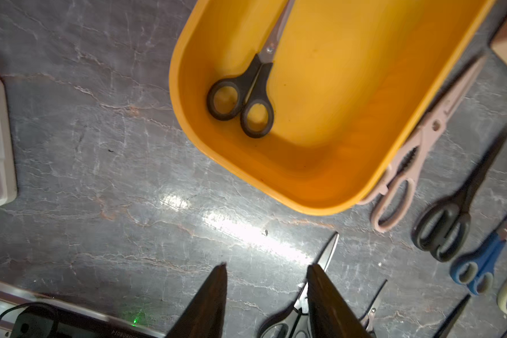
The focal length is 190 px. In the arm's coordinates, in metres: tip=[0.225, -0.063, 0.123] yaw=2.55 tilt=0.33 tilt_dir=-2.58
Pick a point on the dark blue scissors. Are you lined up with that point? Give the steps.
Dark blue scissors: pixel (472, 270)
Going straight down, the gripper lands at: (252, 197)
Gap right in the picture ~ 0.288 m
Gap up in the picture ~ -0.106 m
Picture right, in the arm's axes = (cos(yaw), sin(yaw)) = (cos(2.55), sin(2.55)) = (-0.830, 0.558)
Picture up, in the arm's axes = (-sin(yaw), cos(yaw)) = (-0.558, -0.830)
Move = gap right * picture right + gap up * picture up = 0.288 * (-0.830, 0.558) + (-0.106) * (-0.558, -0.830) = (-0.180, 0.249) m
Target = tip + move = (0.225, -0.063) + (-0.180, 0.249) = (0.045, 0.186) m
Distance to move = sqrt((-0.180)**2 + 0.249**2) = 0.307 m
Lined up (within 0.02 m)? 0.307 >= 0.02, so no
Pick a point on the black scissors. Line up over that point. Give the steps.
Black scissors: pixel (451, 209)
Going straight down, the gripper lands at: (252, 197)
Gap right in the picture ~ 0.234 m
Gap up in the picture ~ -0.022 m
Picture right, in the arm's axes = (cos(yaw), sin(yaw)) = (cos(2.55), sin(2.55)) = (-0.830, 0.558)
Picture up, in the arm's axes = (-sin(yaw), cos(yaw)) = (-0.558, -0.830)
Move = gap right * picture right + gap up * picture up = 0.234 * (-0.830, 0.558) + (-0.022) * (-0.558, -0.830) = (-0.182, 0.149) m
Target = tip + move = (0.225, -0.063) + (-0.182, 0.149) = (0.043, 0.086) m
Distance to move = sqrt((-0.182)**2 + 0.149**2) = 0.235 m
Lined up already (within 0.02 m)? 0.235 >= 0.02, so no
